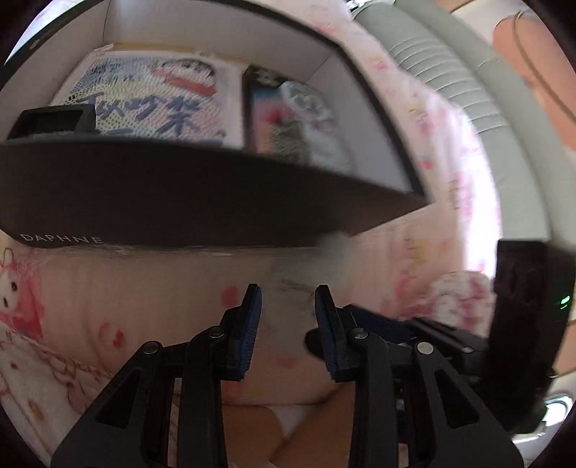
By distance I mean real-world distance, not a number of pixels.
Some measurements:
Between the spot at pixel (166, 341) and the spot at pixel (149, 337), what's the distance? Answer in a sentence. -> The distance from the spot at pixel (166, 341) to the spot at pixel (149, 337) is 0.013 metres.
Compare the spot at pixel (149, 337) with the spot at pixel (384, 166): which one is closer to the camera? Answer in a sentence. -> Between the spot at pixel (149, 337) and the spot at pixel (384, 166), the one closer to the camera is the spot at pixel (149, 337).
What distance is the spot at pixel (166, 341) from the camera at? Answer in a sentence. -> From where the picture was taken, the spot at pixel (166, 341) is about 0.127 metres away.
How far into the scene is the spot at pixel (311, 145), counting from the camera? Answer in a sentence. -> The spot at pixel (311, 145) appears at a camera distance of 0.179 metres.
